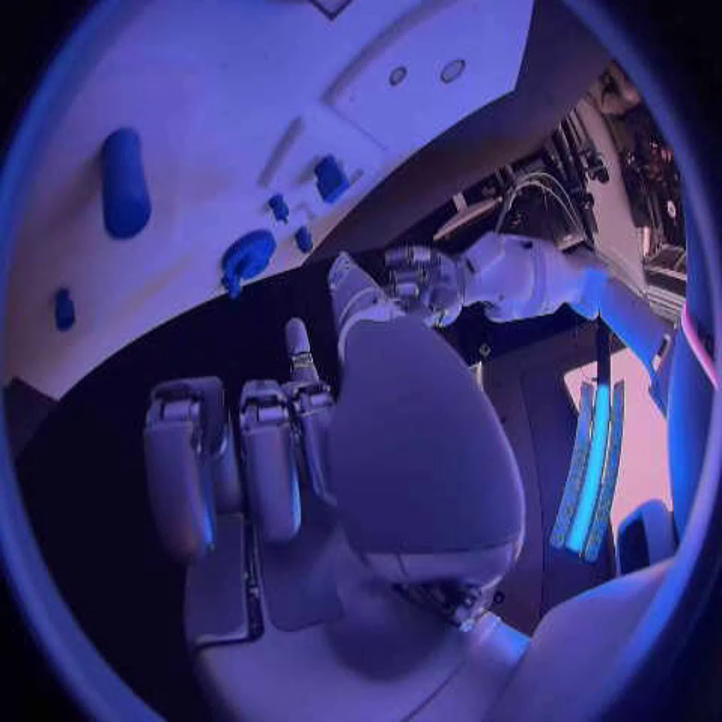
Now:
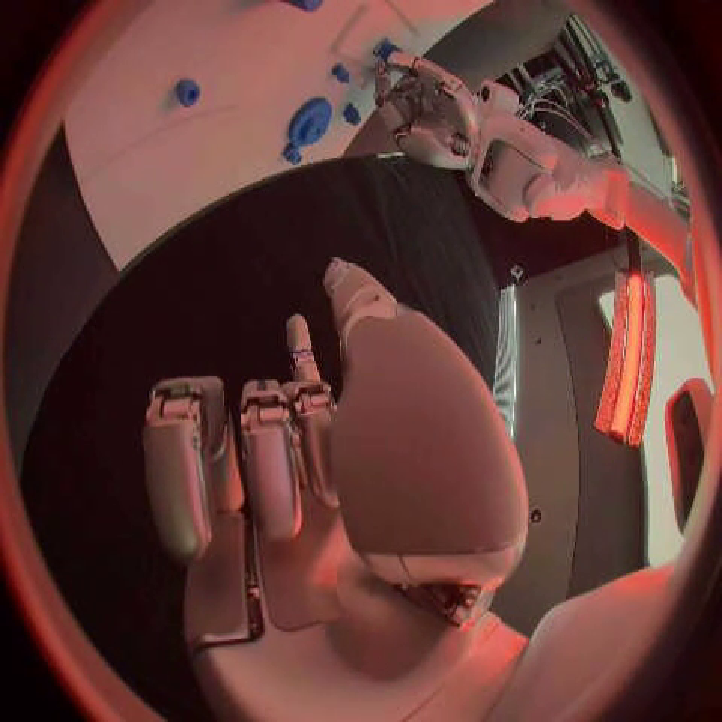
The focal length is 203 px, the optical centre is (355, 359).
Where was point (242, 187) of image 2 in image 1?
[178, 314]
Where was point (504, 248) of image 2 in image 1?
[473, 328]
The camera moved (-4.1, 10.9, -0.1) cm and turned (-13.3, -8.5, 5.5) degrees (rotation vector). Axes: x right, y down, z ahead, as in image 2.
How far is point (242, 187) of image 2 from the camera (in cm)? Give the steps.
Match in image 1: (178, 314)
Lens distortion: too large to triangulate
Depth by eye ≈ 20.1 cm
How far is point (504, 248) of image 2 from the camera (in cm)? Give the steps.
Match in image 1: (473, 328)
Lens distortion: too large to triangulate
Depth by eye ≈ 213.3 cm
